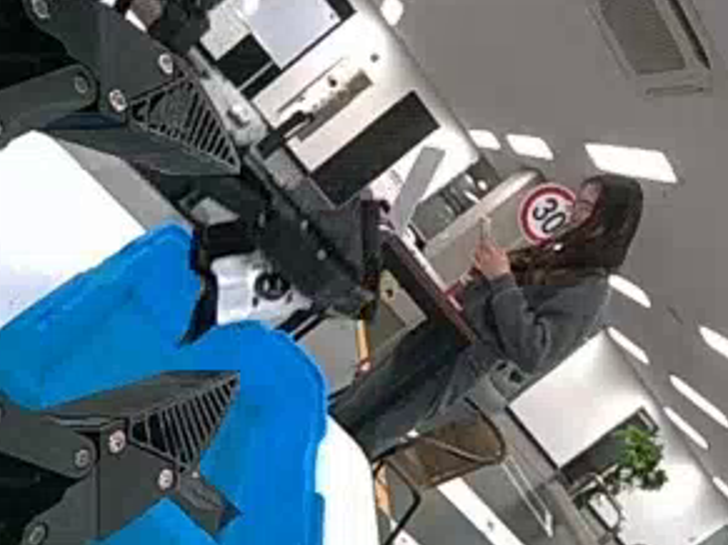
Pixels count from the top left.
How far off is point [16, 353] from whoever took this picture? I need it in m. Approximately 0.292 m.
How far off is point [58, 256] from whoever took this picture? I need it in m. Approximately 0.499 m.
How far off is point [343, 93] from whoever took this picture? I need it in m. Approximately 6.353 m.
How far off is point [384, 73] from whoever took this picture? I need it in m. Approximately 6.402 m.
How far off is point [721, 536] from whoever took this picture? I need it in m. Approximately 6.117 m.
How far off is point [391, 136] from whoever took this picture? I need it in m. Approximately 6.519 m.
